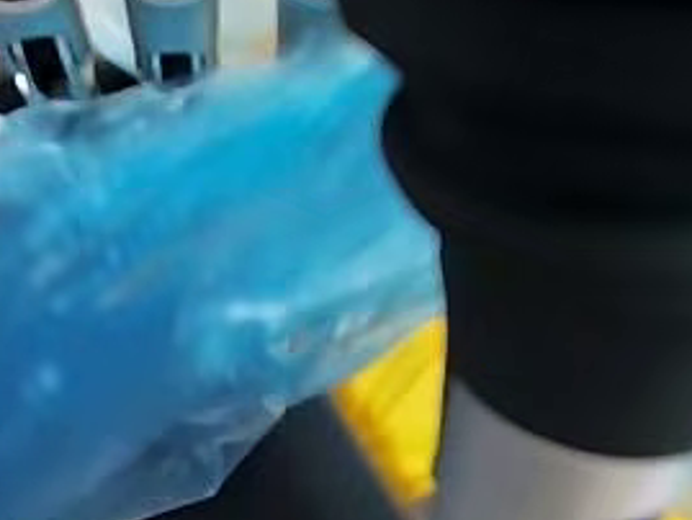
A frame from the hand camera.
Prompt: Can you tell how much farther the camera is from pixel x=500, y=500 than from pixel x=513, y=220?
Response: 24mm

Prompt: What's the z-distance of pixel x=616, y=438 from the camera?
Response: 83mm

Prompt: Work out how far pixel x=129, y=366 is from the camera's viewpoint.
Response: 124mm

